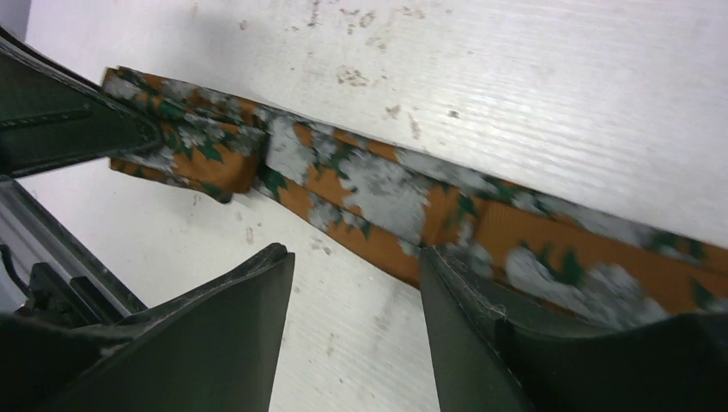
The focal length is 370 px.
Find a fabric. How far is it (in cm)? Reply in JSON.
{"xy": [617, 272], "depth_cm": 13.3}
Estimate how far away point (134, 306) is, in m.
0.328
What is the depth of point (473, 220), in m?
0.160
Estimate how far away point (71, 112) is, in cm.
18.9
